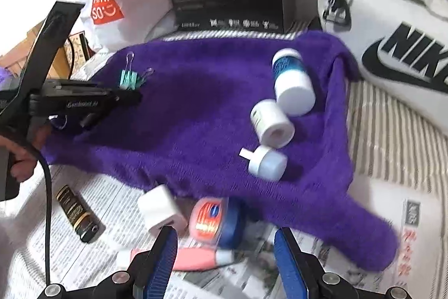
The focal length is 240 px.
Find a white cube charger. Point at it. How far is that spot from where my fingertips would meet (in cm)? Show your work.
Where the fingertips would meet: pixel (228, 237), depth ≈ 12.9 cm
White cube charger: pixel (162, 210), depth ≈ 16.1 cm
Forward = object depth - fingertip depth = 16.1 - 12.9 = 3.2 cm
Right of the fingertips ≈ -4.6 cm
Down from the fingertips ≈ -0.9 cm
Total distance = √(forward² + right² + down²) = √(3.2² + (-4.6)² + (-0.9)²) = 5.7 cm
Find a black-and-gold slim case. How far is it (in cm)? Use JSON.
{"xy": [79, 214], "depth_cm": 18.9}
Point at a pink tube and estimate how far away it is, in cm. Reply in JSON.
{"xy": [198, 258], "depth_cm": 15.0}
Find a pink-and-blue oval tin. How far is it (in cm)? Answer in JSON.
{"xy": [218, 224], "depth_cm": 15.4}
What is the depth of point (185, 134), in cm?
22.8
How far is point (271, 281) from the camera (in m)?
0.144
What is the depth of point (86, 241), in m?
0.179
